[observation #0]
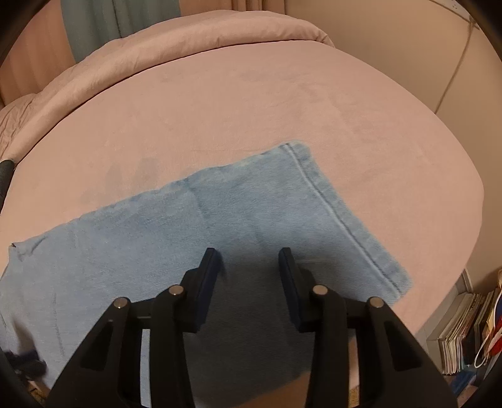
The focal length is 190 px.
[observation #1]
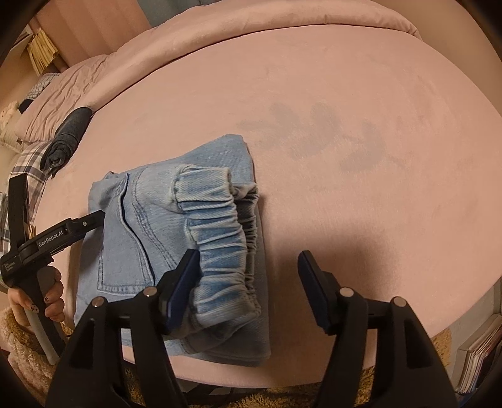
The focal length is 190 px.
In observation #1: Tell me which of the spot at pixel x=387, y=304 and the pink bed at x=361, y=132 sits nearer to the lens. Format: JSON {"answer": "spot at pixel x=387, y=304"}
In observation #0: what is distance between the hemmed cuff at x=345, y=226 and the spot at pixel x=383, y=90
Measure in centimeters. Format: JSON {"answer_cm": 33.7}
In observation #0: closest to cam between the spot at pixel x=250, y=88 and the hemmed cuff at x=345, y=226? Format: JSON {"answer": "hemmed cuff at x=345, y=226"}
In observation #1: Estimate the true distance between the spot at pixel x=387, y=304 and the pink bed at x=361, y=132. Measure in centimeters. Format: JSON {"answer_cm": 16.0}
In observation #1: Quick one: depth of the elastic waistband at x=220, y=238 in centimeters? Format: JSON {"answer_cm": 10.0}
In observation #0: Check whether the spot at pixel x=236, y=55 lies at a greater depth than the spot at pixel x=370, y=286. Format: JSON {"answer": true}
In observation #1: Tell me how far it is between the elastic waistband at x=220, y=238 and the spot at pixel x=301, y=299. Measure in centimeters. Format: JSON {"answer_cm": 7.1}
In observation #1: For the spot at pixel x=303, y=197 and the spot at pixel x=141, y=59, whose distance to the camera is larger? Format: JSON {"answer": "spot at pixel x=141, y=59"}
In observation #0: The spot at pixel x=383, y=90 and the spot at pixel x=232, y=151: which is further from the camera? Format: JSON {"answer": "spot at pixel x=383, y=90"}
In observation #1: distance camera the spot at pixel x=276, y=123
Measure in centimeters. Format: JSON {"answer_cm": 19.1}
